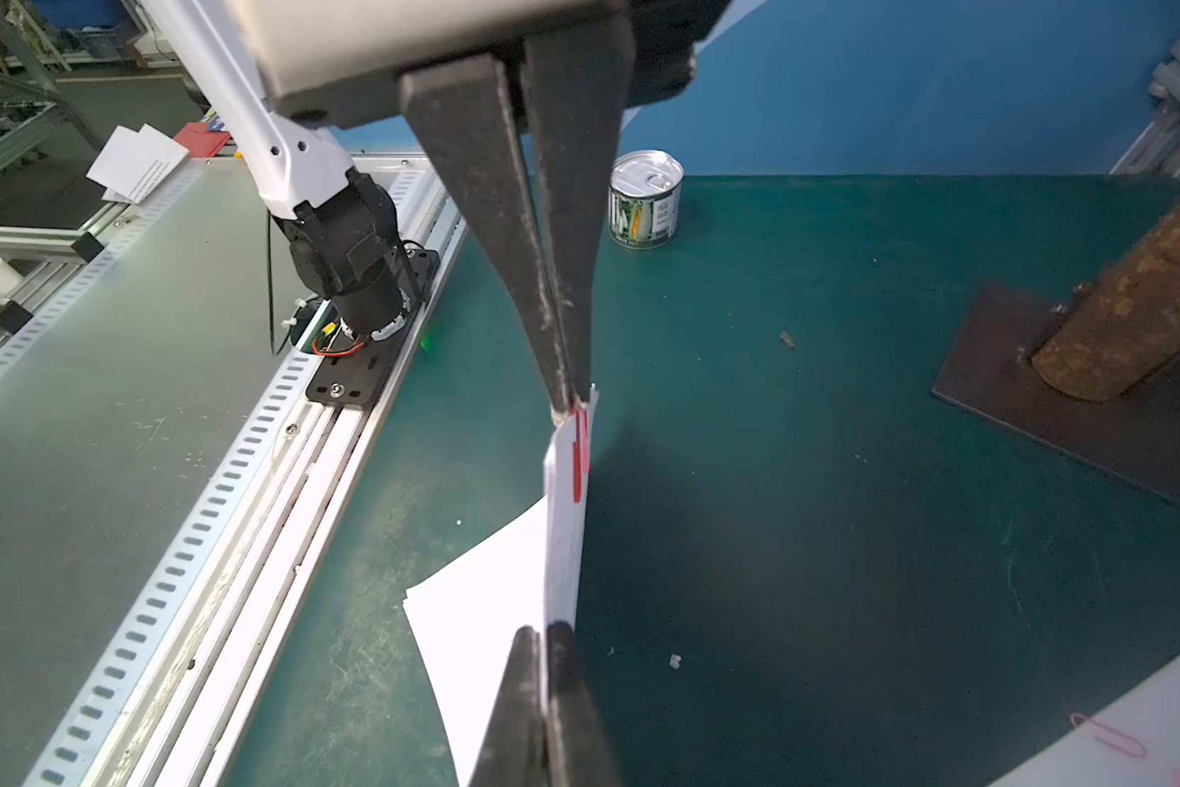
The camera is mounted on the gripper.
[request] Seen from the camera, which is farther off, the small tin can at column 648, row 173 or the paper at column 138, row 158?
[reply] The paper is further.
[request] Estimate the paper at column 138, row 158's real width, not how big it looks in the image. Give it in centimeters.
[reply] About 13.1 centimeters across.
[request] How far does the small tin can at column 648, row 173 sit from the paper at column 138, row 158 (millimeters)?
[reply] roughly 813 millimeters
